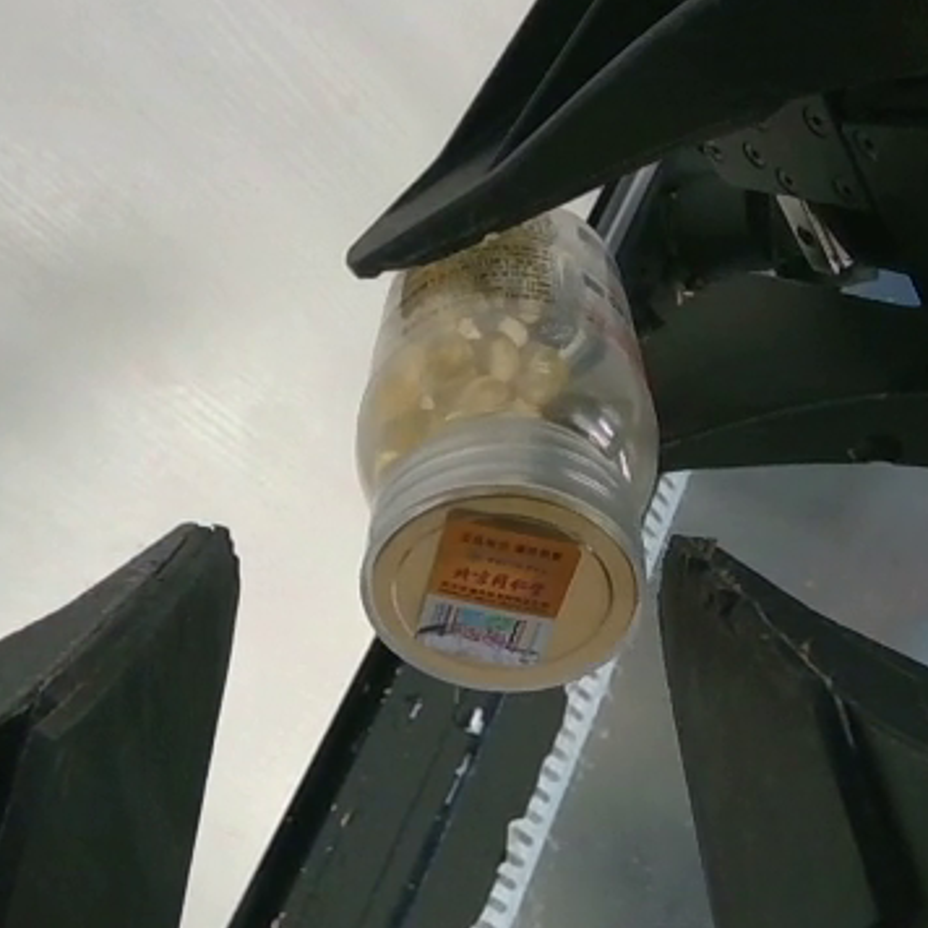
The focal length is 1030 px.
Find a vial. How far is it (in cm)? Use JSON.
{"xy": [507, 413], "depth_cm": 14.9}
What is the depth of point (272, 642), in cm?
40.8
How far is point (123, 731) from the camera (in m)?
0.098
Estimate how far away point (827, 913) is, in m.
0.081
